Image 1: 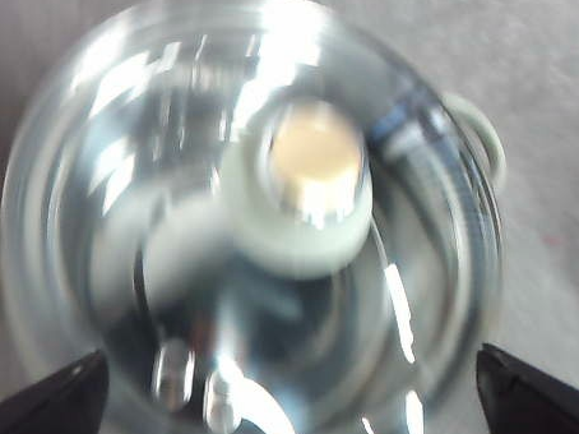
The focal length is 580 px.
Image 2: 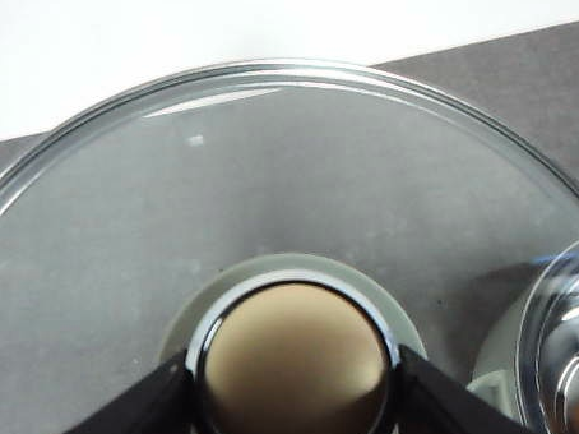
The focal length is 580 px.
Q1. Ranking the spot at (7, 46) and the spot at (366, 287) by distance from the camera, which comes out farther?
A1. spot at (7, 46)

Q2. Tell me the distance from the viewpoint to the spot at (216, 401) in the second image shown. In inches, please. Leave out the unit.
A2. 4.3

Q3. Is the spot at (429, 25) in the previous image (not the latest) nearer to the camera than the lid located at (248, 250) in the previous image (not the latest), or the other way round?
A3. lid located at (248, 250) in the previous image (not the latest)

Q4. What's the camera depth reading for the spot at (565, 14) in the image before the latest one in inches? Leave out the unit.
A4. 23.6

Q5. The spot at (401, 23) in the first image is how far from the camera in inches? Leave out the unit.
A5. 21.2

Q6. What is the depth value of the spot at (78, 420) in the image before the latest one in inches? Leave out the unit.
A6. 4.4

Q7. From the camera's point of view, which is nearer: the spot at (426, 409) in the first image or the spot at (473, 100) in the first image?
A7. spot at (426, 409) in the first image

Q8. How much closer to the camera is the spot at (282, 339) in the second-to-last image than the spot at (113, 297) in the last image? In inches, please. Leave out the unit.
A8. 9.3

